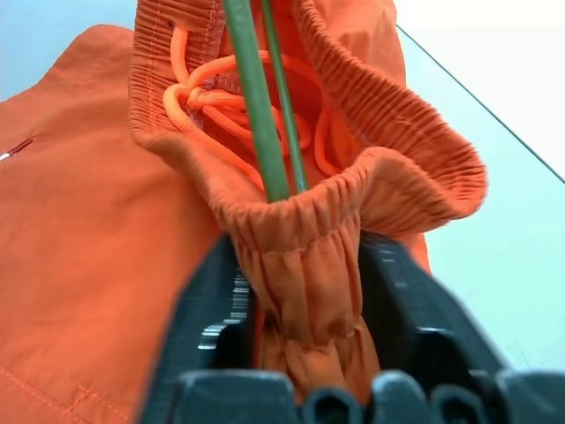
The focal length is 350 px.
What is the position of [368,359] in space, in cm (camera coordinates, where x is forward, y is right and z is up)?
(6.5, 1.7, -2.8)

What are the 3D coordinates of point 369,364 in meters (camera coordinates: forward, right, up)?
(0.065, 0.017, -0.029)

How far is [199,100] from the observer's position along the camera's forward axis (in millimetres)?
107

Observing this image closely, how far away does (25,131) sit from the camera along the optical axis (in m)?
0.148

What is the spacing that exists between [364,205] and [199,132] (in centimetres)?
5.2

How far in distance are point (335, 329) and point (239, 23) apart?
60 millimetres

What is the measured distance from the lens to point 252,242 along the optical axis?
57mm

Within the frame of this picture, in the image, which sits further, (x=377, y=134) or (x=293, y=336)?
(x=377, y=134)

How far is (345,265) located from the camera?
6.4 centimetres

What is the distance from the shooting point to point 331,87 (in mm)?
90

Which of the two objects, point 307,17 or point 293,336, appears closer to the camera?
point 293,336

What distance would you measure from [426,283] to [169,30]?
10.5cm

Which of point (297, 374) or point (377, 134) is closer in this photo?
point (297, 374)

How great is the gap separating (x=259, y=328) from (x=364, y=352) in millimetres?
20

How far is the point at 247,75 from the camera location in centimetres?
6.4

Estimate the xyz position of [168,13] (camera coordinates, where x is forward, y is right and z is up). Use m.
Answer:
(0.109, -0.035, 0.062)

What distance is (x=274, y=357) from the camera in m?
0.065

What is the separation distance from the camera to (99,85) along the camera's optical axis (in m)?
0.171

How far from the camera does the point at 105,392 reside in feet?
0.281

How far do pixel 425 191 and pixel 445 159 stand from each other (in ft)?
0.052
